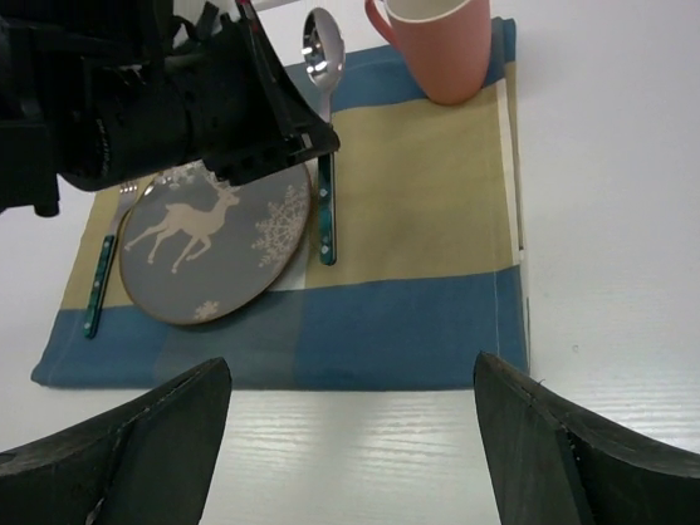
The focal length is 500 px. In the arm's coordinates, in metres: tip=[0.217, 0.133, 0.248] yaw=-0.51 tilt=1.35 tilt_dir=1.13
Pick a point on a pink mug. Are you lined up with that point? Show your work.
Pink mug: pixel (442, 37)
Going straight down, the gripper lands at: (471, 471)
Gap right in the picture: about 0.027 m, after correcting for the viewing angle (in raw pixels, the point is left of the landing spot)
Gap up in the picture: about 0.312 m
Picture right, in the arm's axes = (cos(yaw), sin(yaw)) = (cos(-0.51), sin(-0.51)) = (0.873, -0.488)
Picture up, in the arm's axes = (-sin(yaw), cos(yaw)) = (0.488, 0.873)
Move = gap right * picture right + gap up * picture up = 0.027 * (0.873, -0.488) + 0.312 * (0.488, 0.873) = (0.176, 0.259) m
Target = tip + move = (0.217, 0.133) + (0.176, 0.259) = (0.393, 0.392) m
Distance to move = sqrt(0.176^2 + 0.259^2) = 0.313 m
Lined up (within 0.02 m)? 0.313 >= 0.02, so no
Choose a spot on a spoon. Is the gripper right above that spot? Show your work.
Spoon: pixel (322, 43)
Going straight down, the gripper lands at: (471, 471)
Gap right in the picture: about -0.065 m
Gap up in the picture: about 0.314 m
Picture right, in the arm's axes = (cos(yaw), sin(yaw)) = (cos(-0.51), sin(-0.51)) = (0.873, -0.488)
Picture up, in the arm's axes = (-sin(yaw), cos(yaw)) = (0.488, 0.873)
Move = gap right * picture right + gap up * picture up = -0.065 * (0.873, -0.488) + 0.314 * (0.488, 0.873) = (0.096, 0.306) m
Target = tip + move = (0.217, 0.133) + (0.096, 0.306) = (0.313, 0.439) m
Distance to move = sqrt(0.096^2 + 0.306^2) = 0.321 m
Lined up (within 0.02 m)? 0.321 >= 0.02, so no
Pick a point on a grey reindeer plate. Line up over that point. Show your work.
Grey reindeer plate: pixel (205, 244)
Going straight down, the gripper lands at: (471, 471)
Gap right in the picture: about -0.234 m
Gap up in the picture: about 0.226 m
Picture right, in the arm's axes = (cos(yaw), sin(yaw)) = (cos(-0.51), sin(-0.51)) = (0.873, -0.488)
Picture up, in the arm's axes = (-sin(yaw), cos(yaw)) = (0.488, 0.873)
Move = gap right * picture right + gap up * picture up = -0.234 * (0.873, -0.488) + 0.226 * (0.488, 0.873) = (-0.094, 0.311) m
Target = tip + move = (0.217, 0.133) + (-0.094, 0.311) = (0.123, 0.444) m
Distance to move = sqrt((-0.094)^2 + 0.311^2) = 0.325 m
Lined up before the move (within 0.02 m)? 0.325 >= 0.02, so no
